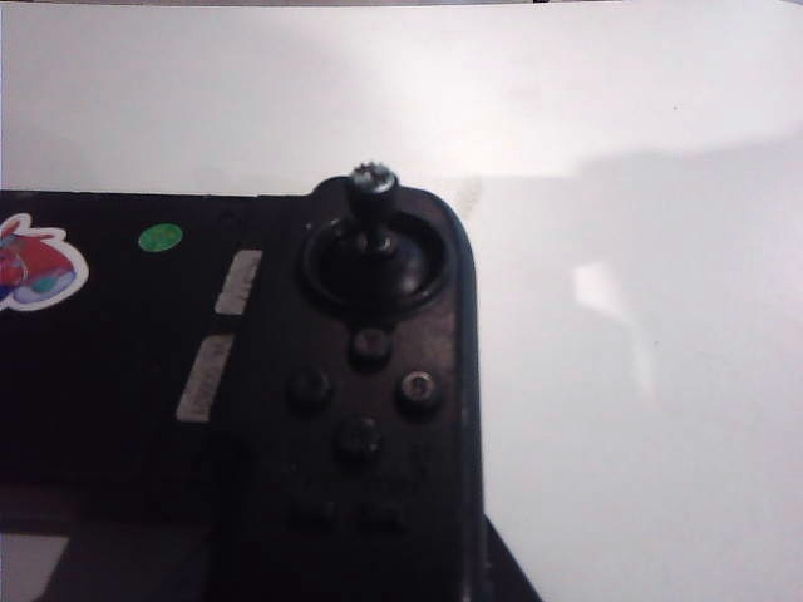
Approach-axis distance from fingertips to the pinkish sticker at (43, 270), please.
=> about 5.3 centimeters
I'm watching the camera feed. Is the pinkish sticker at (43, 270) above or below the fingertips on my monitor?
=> above
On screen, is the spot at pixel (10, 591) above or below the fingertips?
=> below
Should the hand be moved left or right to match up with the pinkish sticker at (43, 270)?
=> left
